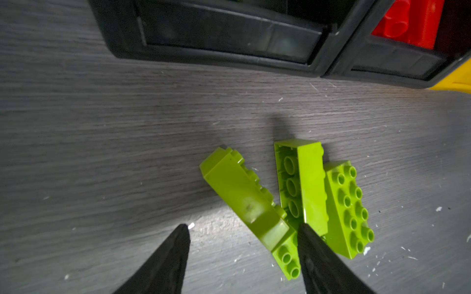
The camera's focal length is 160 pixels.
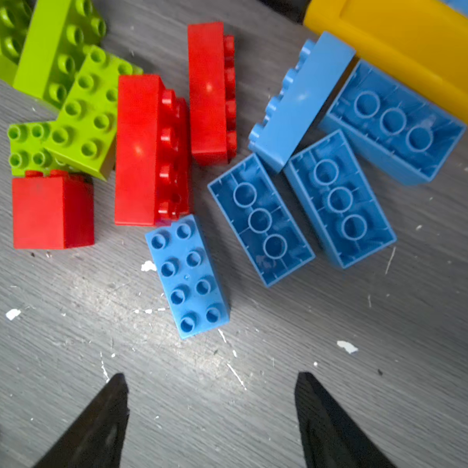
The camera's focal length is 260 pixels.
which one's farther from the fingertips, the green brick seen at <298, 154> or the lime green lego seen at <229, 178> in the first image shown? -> The green brick.
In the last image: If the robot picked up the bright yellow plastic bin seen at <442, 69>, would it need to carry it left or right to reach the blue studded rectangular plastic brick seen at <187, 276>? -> Left.
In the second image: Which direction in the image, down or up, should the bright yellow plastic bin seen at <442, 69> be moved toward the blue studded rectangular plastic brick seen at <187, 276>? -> Down.
